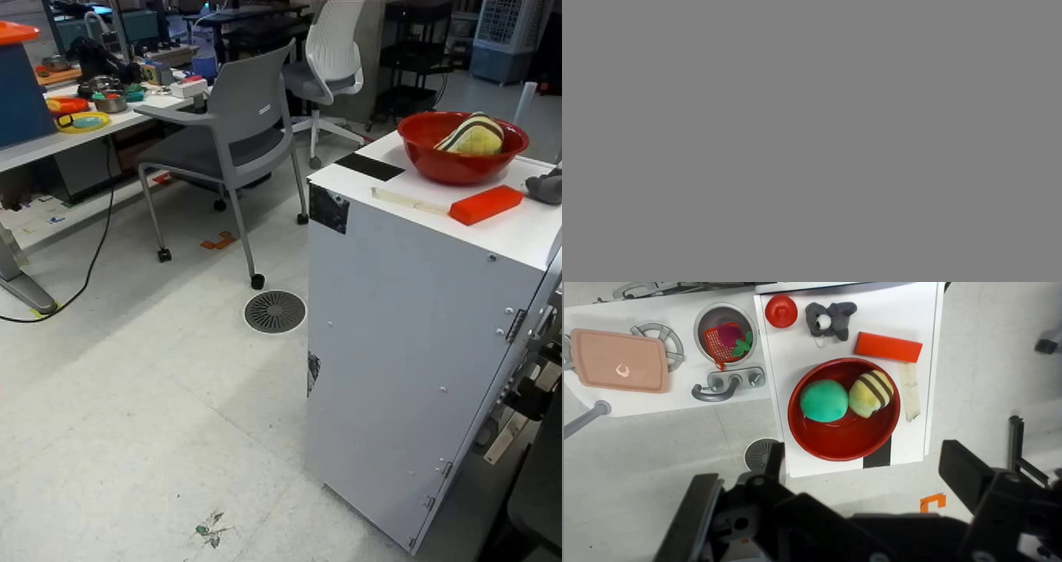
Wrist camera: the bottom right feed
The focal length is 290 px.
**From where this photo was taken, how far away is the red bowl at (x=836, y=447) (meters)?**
0.440m

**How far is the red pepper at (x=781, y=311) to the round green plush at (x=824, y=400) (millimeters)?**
124mm

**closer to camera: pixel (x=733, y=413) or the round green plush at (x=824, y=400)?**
the round green plush at (x=824, y=400)

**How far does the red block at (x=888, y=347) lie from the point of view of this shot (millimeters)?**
403mm

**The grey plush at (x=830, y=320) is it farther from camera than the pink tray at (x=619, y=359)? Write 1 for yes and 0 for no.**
0

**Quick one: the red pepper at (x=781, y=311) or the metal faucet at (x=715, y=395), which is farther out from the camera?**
the metal faucet

